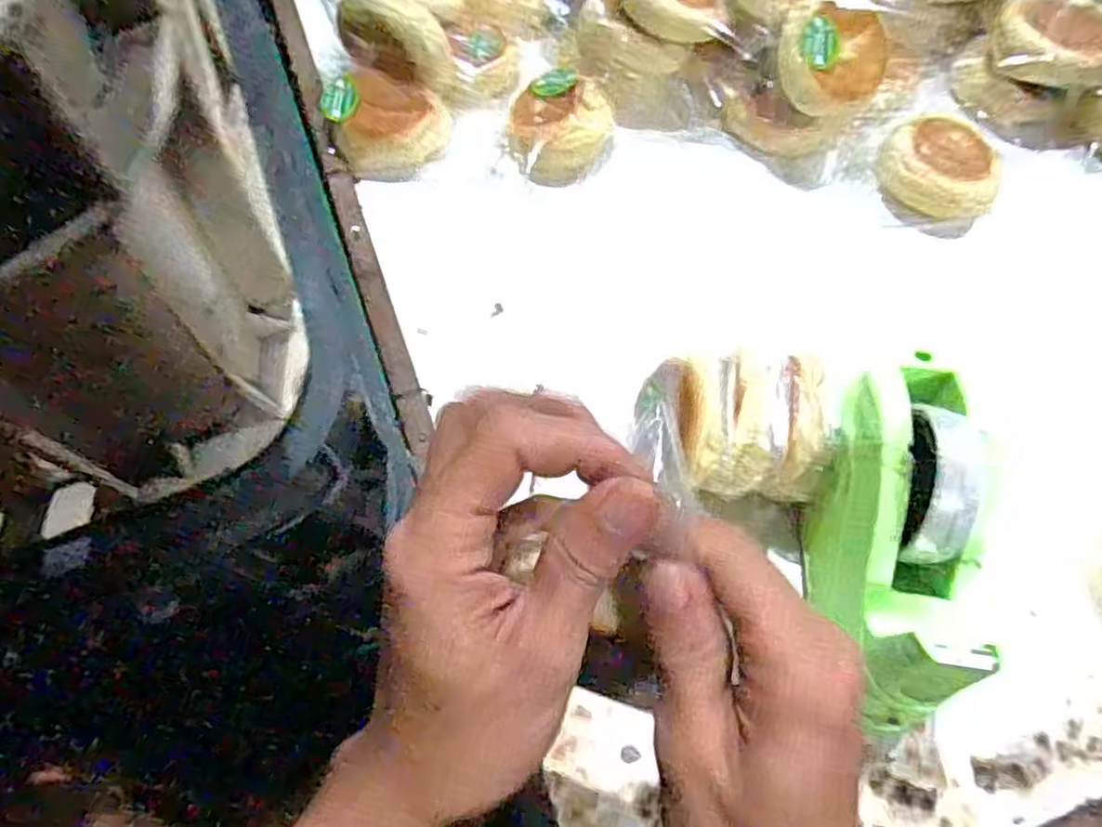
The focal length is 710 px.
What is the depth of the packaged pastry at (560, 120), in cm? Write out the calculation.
Endpoints: (558, 67), (558, 186)
Actual size ≈ 9.7 cm
Size in the image = 186 - 67 = 119 px
Depth = focal length * actual size / size in the image = 710 * 9.7 / 119 = 57.9 cm
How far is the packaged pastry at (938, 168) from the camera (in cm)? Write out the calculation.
Endpoints: (875, 169), (1001, 169)
Actual size ≈ 10.1 cm
Size in the image = 1001 - 875 = 126 px
Depth = focal length * actual size / size in the image = 710 * 10.1 / 126 = 56.9 cm
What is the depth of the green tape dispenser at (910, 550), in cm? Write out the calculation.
Endpoints: (873, 372), (890, 736)
Actual size ≈ 20.4 cm
Size in the image = sqrt((890 - 873)^2 + (736 - 372)^2) = 364 px
Depth = focal length * actual size / size in the image = 710 * 20.4 / 364 = 39.8 cm
